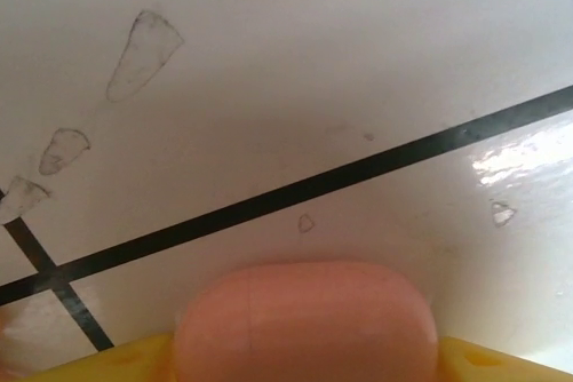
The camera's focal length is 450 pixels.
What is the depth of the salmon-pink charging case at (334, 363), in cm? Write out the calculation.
Actual size ≈ 4.3 cm
Edges: (176, 363), (436, 363)
Size in pixels = 436 - 176 = 260 px
Depth = focal length × actual size / size in pixels = 450 × 4.3 / 260 = 7.4 cm
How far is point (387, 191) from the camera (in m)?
0.08
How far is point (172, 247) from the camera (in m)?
0.08
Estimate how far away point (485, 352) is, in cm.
7.8
